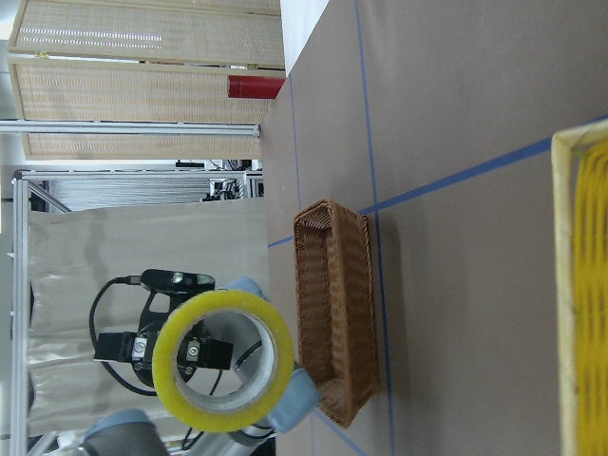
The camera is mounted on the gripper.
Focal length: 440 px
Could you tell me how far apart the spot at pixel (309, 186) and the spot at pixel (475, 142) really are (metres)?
0.462
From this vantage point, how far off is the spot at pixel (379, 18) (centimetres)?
62.6
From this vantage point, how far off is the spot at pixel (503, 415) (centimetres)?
39.7
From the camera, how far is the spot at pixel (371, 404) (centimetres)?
61.7
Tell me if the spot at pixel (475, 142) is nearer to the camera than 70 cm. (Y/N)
Y
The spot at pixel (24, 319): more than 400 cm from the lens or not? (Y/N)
N
